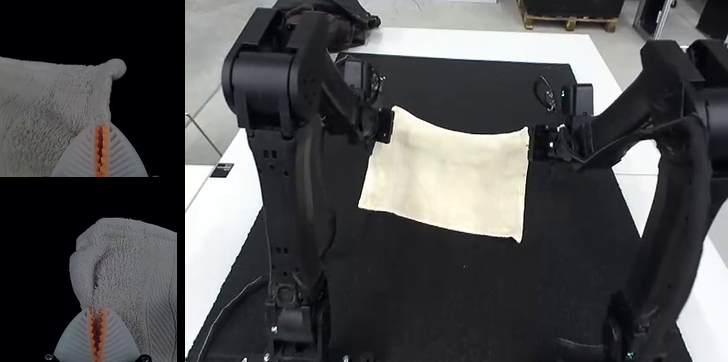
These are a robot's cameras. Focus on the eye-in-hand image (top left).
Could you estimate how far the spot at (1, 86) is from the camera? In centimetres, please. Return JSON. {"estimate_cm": 17.8}
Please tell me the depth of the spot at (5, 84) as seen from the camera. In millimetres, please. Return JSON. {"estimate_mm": 178}
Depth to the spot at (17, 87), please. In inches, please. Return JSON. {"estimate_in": 6.9}
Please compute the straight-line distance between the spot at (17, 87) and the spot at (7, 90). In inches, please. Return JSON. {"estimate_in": 0.4}
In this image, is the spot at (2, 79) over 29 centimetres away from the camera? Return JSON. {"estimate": false}
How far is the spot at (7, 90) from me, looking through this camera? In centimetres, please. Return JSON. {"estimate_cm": 17.7}
